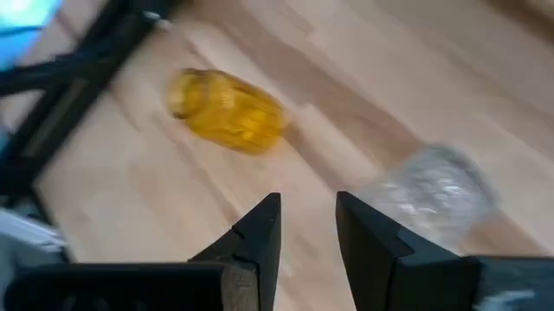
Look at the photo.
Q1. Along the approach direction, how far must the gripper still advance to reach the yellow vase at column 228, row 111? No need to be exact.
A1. ~0.11 meters

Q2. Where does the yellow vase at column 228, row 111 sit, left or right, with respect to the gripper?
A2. left

